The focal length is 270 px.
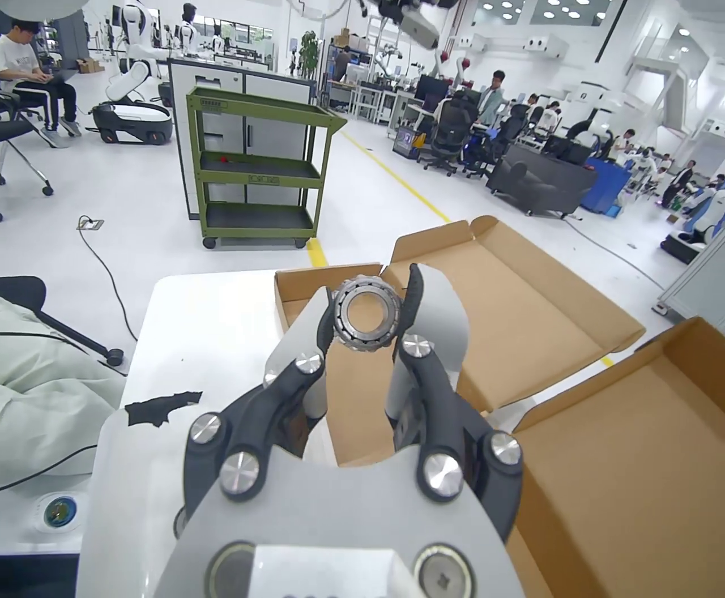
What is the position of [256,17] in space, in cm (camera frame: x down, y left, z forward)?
(-415.1, 149.3, 387.4)

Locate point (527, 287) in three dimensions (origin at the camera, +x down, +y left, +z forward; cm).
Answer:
(0.0, -29.8, 45.4)

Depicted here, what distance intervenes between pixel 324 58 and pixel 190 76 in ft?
13.196

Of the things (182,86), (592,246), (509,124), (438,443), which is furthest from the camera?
(509,124)

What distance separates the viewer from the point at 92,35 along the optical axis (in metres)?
3.327

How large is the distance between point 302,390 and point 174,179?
2506 mm

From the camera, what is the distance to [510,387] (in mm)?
343

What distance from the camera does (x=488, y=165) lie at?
3330mm

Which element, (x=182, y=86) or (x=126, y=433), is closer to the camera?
(x=126, y=433)

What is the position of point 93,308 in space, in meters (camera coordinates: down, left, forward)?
(0.089, 1.071, 1.062)

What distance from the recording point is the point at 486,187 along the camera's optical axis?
3.156 metres

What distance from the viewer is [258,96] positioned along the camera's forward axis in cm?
129.8

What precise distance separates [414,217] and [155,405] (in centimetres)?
212.3

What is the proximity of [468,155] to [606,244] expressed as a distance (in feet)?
6.039

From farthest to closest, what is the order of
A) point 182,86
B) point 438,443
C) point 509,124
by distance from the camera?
1. point 509,124
2. point 182,86
3. point 438,443

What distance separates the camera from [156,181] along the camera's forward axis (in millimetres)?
1931

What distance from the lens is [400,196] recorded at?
241.4cm

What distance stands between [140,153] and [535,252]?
3.029 meters

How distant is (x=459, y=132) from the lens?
2951 mm

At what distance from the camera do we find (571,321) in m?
0.400

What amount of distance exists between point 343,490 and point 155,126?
3.265 m

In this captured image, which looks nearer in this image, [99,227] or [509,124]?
[99,227]
